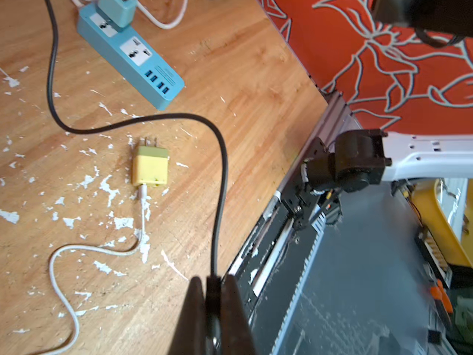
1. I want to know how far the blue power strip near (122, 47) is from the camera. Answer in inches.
13.4 in
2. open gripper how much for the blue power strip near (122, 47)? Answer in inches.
2.2 in
